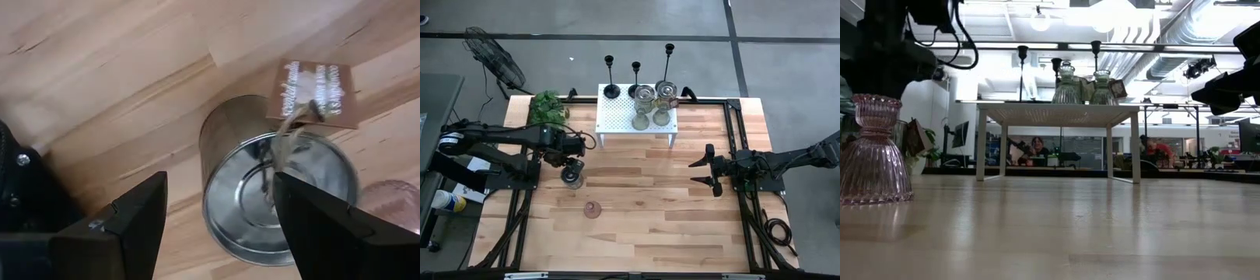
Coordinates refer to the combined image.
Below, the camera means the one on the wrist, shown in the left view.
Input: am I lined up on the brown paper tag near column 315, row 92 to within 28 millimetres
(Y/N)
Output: N
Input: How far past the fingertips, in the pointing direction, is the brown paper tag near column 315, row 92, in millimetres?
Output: 25
